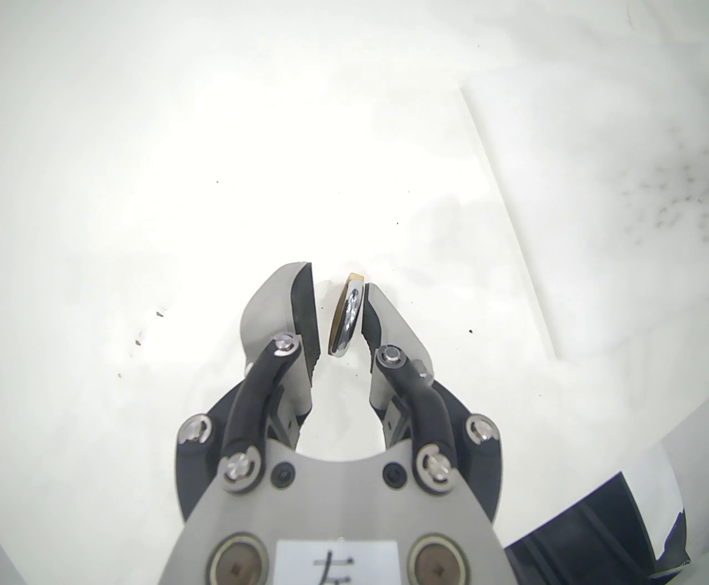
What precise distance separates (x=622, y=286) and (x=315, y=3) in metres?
0.29

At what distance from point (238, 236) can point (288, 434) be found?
0.13 m

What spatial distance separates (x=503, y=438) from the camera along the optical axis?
0.570 ft

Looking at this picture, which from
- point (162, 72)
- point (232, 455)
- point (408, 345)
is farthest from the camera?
point (162, 72)

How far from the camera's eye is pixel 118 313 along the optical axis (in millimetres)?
167

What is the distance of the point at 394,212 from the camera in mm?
170

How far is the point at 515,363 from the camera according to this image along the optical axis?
0.568ft

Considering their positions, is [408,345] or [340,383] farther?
[340,383]

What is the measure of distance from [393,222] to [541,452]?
189mm

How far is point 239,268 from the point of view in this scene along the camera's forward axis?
6.65 inches

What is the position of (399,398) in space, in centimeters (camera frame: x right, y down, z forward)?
(1.6, 3.1, 7.7)

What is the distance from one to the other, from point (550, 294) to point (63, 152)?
0.35 m

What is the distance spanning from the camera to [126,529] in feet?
0.55

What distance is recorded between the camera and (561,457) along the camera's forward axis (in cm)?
17.5

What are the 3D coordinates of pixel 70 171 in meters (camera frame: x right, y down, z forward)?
(-0.186, -0.083, 0.165)

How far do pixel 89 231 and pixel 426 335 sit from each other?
23.3 cm

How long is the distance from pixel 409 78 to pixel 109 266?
0.23 meters

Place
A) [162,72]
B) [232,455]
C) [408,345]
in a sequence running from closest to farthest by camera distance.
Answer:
1. [232,455]
2. [408,345]
3. [162,72]

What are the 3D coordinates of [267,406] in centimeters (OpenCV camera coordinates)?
(-2.1, 3.1, 7.2)

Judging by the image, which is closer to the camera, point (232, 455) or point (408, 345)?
point (232, 455)

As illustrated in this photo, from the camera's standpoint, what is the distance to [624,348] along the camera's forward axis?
17.4 cm

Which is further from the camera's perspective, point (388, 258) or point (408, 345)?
point (388, 258)

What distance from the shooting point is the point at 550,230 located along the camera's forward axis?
0.17 meters
